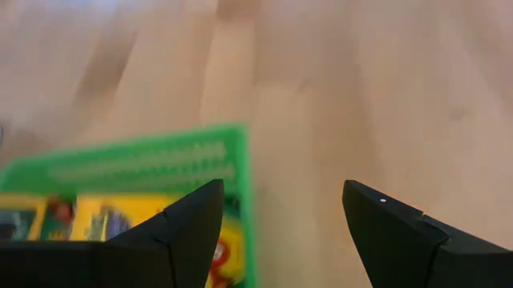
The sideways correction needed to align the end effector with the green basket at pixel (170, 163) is 6.8 centimetres left.
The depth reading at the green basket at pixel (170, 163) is 17.0 centimetres.
